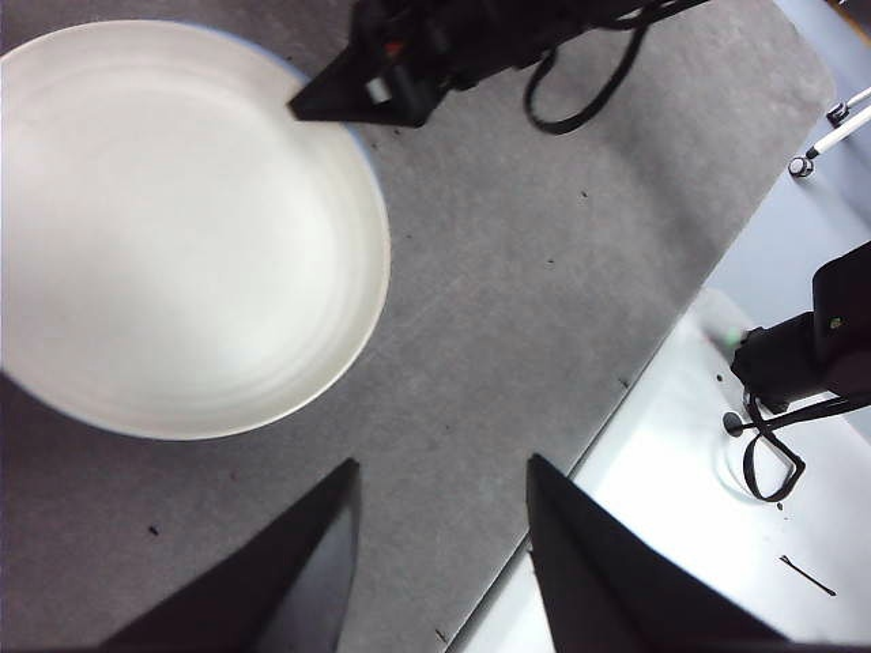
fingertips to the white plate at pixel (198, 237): 23.9 centimeters
